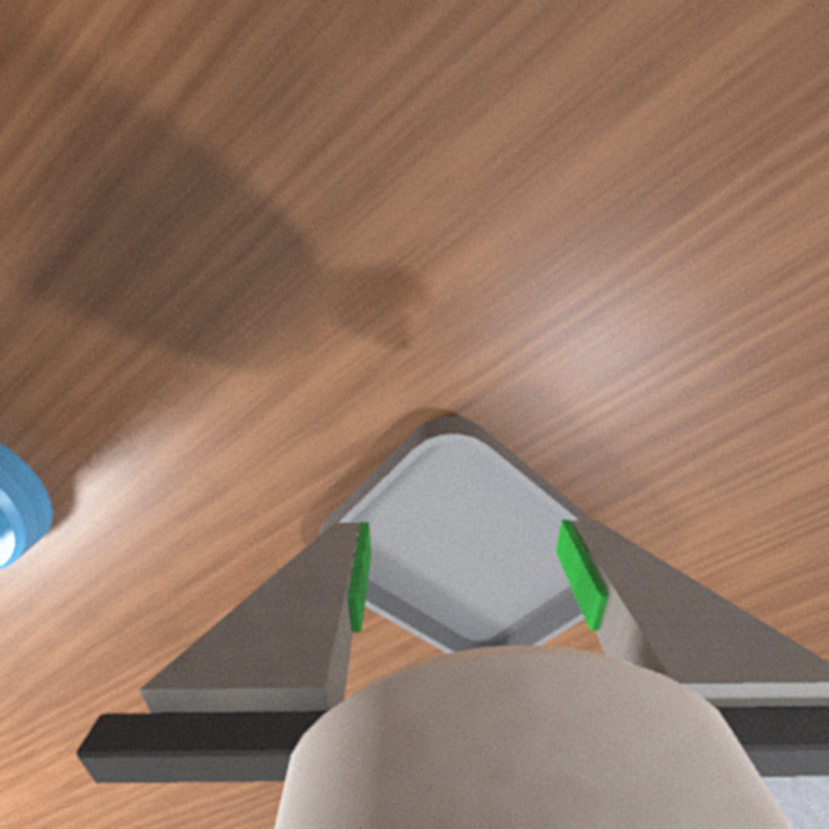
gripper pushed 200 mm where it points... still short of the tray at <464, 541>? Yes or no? no
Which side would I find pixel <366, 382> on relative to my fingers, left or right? left
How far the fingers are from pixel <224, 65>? 172 mm
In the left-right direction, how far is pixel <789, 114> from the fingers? 119 mm right
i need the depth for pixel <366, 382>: 186 mm
